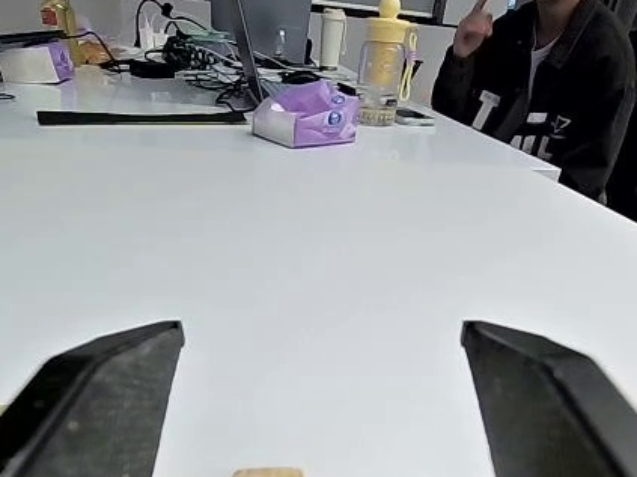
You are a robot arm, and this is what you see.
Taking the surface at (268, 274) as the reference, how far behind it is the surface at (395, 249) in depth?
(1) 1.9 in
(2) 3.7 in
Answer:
1
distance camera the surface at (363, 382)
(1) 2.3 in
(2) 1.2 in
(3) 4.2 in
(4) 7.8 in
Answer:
4
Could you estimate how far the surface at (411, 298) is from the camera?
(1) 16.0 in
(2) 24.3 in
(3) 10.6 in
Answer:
3
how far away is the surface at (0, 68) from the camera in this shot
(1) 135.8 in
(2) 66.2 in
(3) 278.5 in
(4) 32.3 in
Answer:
4
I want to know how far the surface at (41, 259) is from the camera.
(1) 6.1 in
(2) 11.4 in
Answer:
2
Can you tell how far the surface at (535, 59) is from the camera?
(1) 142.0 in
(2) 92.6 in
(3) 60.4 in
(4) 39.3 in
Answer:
4
